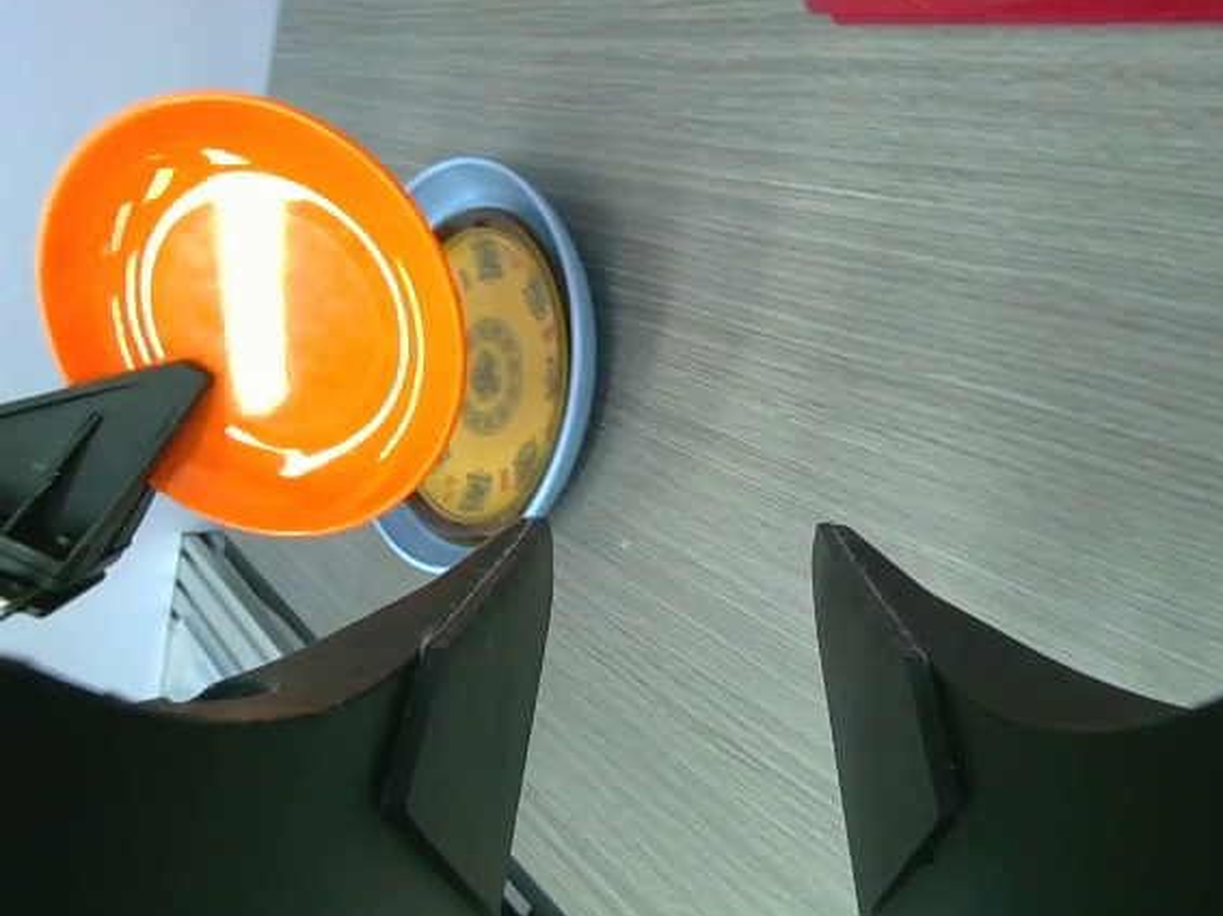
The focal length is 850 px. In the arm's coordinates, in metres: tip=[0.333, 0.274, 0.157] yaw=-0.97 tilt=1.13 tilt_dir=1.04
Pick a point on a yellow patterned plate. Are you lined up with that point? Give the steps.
Yellow patterned plate: at (482, 485)
Where the gripper would land if lowered vertically: (996, 532)
Error right in the picture ≈ -0.238 m
Error up in the picture ≈ 0.016 m
Picture right, in the arm's axes = (cos(yaw), sin(yaw)) = (cos(-0.97), sin(-0.97)) = (0.565, -0.825)
Picture up, in the arm's axes = (-sin(yaw), cos(yaw)) = (0.825, 0.565)
Move = error right × picture right + error up × picture up = -0.238 × (0.565, -0.825) + 0.016 × (0.825, 0.565) = (-0.121, 0.205) m
Goal = tip + move = (0.333, 0.274) + (-0.121, 0.205) = (0.212, 0.479) m
Distance to move = √((-0.121)² + 0.205²) = 0.238 m
Lined up (within 0.02 m)? 0.238 ≥ 0.02, so no
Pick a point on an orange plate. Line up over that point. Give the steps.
Orange plate: at (223, 234)
Where the gripper would land if lowered vertically: (996, 532)
Error right in the picture ≈ -0.208 m
Error up in the picture ≈ 0.099 m
Picture right, in the arm's axes = (cos(yaw), sin(yaw)) = (cos(-0.97), sin(-0.97)) = (0.565, -0.825)
Picture up, in the arm's axes = (-sin(yaw), cos(yaw)) = (0.825, 0.565)
Move = error right × picture right + error up × picture up = -0.208 × (0.565, -0.825) + 0.099 × (0.825, 0.565) = (-0.036, 0.228) m
Goal = tip + move = (0.333, 0.274) + (-0.036, 0.228) = (0.297, 0.502) m
Distance to move = √((-0.036)² + 0.228²) = 0.231 m
Lined up before moving (within 0.02 m)? 0.231 ≥ 0.02, so no
